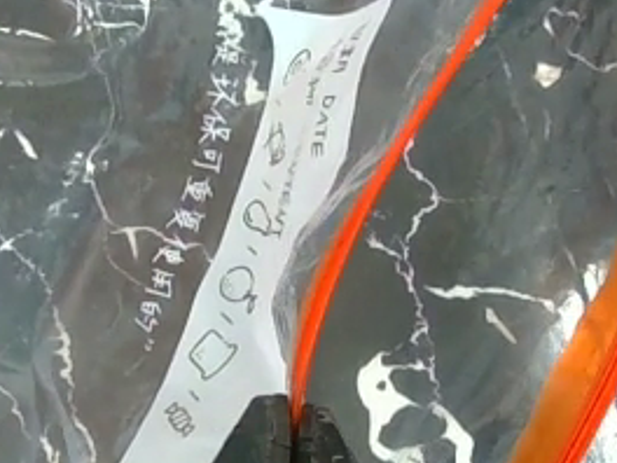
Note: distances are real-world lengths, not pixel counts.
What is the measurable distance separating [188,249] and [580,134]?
0.352ft

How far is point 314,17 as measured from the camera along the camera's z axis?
24.7 centimetres

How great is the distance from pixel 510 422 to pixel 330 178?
0.079m

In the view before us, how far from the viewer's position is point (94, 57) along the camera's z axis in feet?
0.847

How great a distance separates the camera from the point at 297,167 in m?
0.246

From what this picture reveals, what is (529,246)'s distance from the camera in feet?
0.769

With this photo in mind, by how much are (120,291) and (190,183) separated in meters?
0.036

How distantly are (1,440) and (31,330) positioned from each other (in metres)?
0.033

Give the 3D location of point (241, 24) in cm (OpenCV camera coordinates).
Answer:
(-1.8, -5.5, 25.1)

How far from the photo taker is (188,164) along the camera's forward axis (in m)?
0.252

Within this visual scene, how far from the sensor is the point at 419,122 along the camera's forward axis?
0.790 ft

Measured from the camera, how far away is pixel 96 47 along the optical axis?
0.847ft

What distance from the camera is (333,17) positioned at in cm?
24.6

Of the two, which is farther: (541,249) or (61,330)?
(61,330)

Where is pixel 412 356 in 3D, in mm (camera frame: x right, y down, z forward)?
(27, 33, 238)

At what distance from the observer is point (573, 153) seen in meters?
0.233

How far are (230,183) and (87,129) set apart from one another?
0.044 metres

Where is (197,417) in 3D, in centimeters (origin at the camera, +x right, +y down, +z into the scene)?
(-3.1, 5.1, 24.8)

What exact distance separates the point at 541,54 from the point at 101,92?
119 mm
